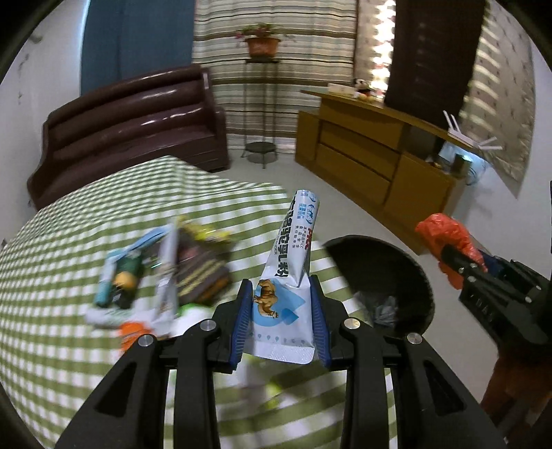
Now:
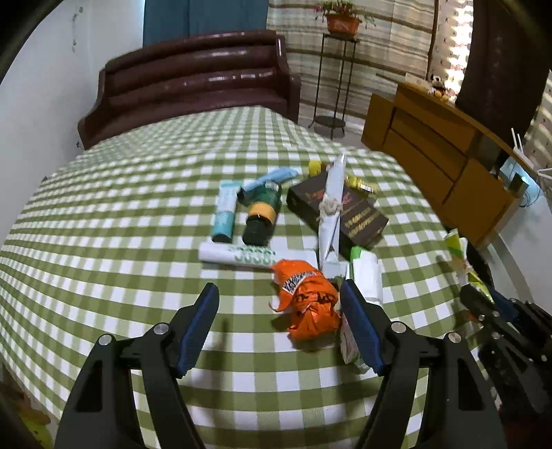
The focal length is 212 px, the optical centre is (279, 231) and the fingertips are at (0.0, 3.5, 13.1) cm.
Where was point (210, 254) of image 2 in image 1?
[92, 319]
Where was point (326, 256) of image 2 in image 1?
[157, 317]
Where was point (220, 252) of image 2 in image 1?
[96, 317]
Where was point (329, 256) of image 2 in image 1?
[161, 316]
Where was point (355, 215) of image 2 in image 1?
[193, 271]
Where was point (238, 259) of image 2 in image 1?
[106, 322]
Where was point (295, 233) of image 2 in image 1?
[151, 294]
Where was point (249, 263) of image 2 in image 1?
[114, 324]
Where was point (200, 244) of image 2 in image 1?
[89, 310]
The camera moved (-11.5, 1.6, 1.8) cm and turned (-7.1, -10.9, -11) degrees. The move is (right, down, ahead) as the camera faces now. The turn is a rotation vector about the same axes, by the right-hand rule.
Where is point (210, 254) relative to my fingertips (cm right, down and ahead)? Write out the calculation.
In image 1: (92, 319)
Lens distortion: too large to triangulate
Depth ≈ 15.8 cm
Right of the camera ≈ -5.4 cm
Down from the camera ≈ 1.8 cm
From the fingertips = (right, down, depth) − fingertips = (-5.4, 1.8, 15.8) − (0.0, 3.5, 13.1) = (-5.4, -1.7, 2.7) cm
Would closing now pinch that exact spot? no
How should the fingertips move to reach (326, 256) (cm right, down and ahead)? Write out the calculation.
In image 1: (157, 317)
Lens distortion: too large to triangulate
Depth ≈ 14.7 cm
Right of the camera = (x − centre x) × depth / focal length = (326 − 279) × 14.7 / 212 = 3.3 cm
Down from the camera = (y − centre y) × depth / focal length = (256 − 231) × 14.7 / 212 = 1.7 cm
From the fingertips = (right, down, depth) − fingertips = (3.3, 1.7, 14.7) − (0.0, 3.5, 13.1) = (3.3, -1.8, 1.6) cm
Would closing now pinch that exact spot? no
